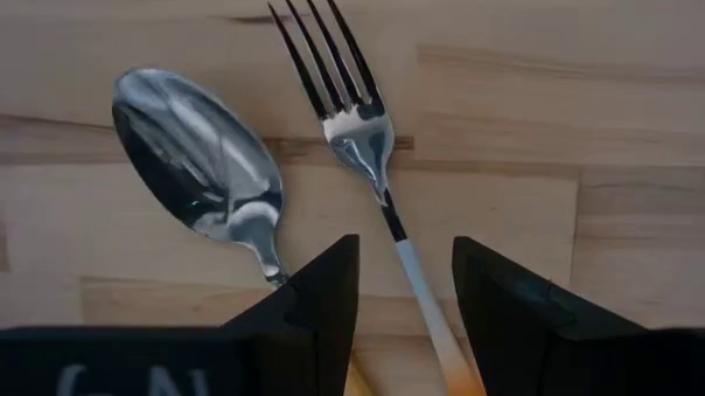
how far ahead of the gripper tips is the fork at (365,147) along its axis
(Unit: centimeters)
Around 1.8 centimeters.
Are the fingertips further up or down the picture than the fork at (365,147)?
Down.
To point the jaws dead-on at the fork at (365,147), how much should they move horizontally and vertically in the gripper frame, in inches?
Left 0.5 inches / up 1.1 inches.
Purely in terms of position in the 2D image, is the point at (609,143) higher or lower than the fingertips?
Higher.
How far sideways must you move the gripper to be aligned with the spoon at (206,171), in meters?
Left 0.060 meters.
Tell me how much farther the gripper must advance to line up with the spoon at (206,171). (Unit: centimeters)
Around 0.8 centimeters.
